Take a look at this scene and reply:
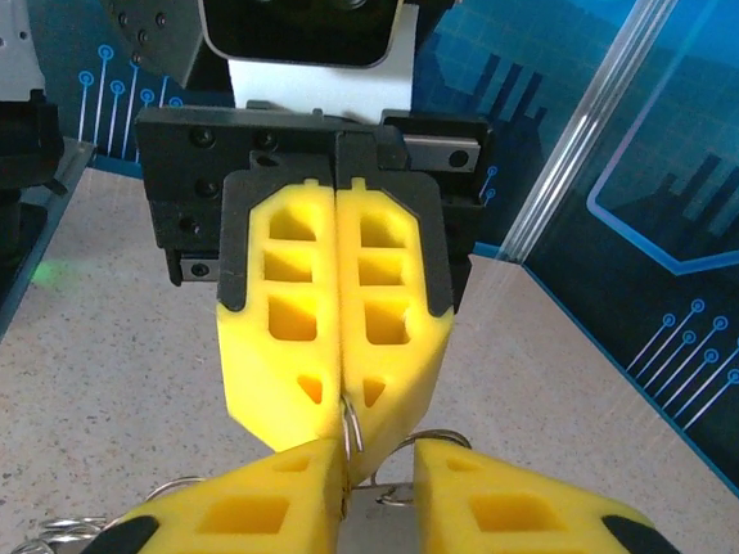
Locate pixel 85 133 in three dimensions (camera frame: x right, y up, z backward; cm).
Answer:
(-38.2, 19.4, -67.1)

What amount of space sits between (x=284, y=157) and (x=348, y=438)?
74 millimetres

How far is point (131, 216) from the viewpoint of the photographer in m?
0.568

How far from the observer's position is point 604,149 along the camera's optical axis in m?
0.837

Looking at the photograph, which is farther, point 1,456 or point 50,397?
point 50,397

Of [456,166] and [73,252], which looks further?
[73,252]

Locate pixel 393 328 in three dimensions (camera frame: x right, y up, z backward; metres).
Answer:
(0.005, -0.011, -0.112)

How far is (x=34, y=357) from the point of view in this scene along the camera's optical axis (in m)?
0.358

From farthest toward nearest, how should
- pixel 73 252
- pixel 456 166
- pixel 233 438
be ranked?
pixel 73 252 → pixel 233 438 → pixel 456 166

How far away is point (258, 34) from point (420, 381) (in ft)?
0.280

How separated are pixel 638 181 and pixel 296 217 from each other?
791 millimetres

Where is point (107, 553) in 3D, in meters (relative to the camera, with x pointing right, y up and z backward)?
(-0.030, -0.031, -0.056)

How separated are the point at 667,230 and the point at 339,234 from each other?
0.739m

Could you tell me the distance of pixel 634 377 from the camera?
71.7cm

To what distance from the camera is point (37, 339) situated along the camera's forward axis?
37.3 centimetres

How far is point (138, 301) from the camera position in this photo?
45.2 cm

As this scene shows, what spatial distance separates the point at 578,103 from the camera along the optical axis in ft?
2.781

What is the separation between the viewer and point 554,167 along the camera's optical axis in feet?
2.910

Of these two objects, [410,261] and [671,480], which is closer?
[410,261]

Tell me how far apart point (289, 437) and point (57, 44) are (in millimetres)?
704

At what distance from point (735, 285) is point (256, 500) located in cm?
72.1

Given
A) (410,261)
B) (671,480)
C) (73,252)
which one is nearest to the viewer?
(410,261)

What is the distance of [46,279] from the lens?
43.1 centimetres
